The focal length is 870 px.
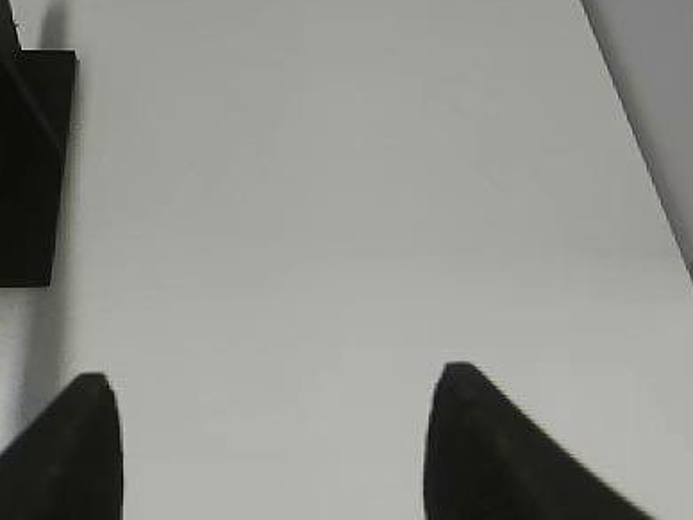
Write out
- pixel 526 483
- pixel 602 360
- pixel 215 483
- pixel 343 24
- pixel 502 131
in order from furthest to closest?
1. pixel 343 24
2. pixel 502 131
3. pixel 602 360
4. pixel 215 483
5. pixel 526 483

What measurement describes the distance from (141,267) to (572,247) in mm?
211

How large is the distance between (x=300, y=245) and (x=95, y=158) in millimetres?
118

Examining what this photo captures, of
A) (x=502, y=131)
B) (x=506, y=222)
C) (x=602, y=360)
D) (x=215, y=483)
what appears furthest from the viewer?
(x=502, y=131)

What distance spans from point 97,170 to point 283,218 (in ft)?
0.33

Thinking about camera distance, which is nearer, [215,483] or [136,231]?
[215,483]

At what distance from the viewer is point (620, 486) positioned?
371 mm

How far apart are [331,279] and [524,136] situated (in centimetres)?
14.6

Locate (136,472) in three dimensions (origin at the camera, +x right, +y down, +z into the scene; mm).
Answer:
(-85, 86, 350)

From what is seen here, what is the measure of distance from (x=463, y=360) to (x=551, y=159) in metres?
0.14

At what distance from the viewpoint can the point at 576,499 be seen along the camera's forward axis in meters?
0.09

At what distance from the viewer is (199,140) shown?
1.510 ft

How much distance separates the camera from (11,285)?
15.49 inches

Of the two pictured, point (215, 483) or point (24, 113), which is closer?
point (215, 483)

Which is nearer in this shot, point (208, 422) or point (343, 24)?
point (208, 422)

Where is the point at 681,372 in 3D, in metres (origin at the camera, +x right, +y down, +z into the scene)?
(0.150, 0.051, 0.408)

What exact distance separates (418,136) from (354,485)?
20.2 centimetres

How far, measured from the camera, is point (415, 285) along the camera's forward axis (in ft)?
1.38

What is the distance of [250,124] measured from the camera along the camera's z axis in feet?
1.54

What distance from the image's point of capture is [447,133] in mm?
481

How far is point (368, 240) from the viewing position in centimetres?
43.3

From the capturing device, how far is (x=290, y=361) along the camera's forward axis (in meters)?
0.39

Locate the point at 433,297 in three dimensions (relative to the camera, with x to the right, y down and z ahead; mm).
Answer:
(41, 18, 416)
